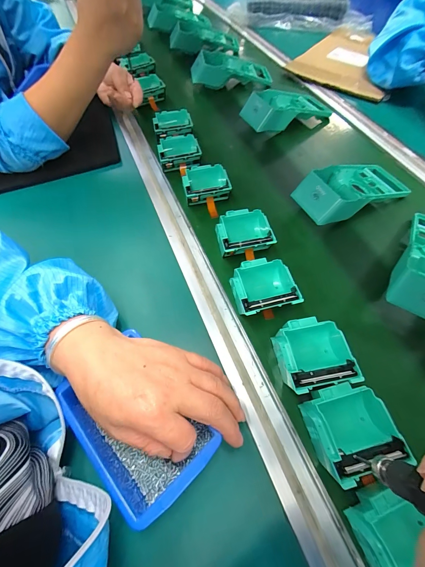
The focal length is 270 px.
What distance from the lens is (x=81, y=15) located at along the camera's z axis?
0.398 meters

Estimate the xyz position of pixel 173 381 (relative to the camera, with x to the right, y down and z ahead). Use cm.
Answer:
(-3.3, 8.3, 23.0)

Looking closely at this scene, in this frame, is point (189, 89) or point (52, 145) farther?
point (189, 89)

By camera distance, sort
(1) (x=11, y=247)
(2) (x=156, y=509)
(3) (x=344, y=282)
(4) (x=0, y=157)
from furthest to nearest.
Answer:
(4) (x=0, y=157), (3) (x=344, y=282), (1) (x=11, y=247), (2) (x=156, y=509)

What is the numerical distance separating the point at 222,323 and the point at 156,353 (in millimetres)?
114

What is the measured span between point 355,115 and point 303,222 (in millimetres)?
354

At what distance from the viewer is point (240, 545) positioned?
0.242m

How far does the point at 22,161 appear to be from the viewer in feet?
1.542

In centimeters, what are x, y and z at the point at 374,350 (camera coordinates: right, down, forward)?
(19.9, 8.2, 33.2)

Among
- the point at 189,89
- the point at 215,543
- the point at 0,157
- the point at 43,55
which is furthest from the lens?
the point at 189,89

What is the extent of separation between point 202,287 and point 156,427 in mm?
193

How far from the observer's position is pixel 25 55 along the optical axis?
62.8 centimetres

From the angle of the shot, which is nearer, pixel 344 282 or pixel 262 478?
pixel 262 478

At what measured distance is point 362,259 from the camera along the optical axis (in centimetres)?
39.7

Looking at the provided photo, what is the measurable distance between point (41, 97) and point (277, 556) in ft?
2.230

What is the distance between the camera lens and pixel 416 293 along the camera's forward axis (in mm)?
320

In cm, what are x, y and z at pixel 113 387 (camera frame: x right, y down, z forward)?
(-8.2, 8.6, 22.2)

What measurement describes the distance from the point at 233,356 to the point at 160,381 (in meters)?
0.119

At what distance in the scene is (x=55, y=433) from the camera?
269mm

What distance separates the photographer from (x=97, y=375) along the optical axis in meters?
0.227

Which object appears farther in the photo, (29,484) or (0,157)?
(0,157)

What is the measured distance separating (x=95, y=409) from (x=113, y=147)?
50.1cm

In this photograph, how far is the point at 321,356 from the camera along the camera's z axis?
0.324 metres
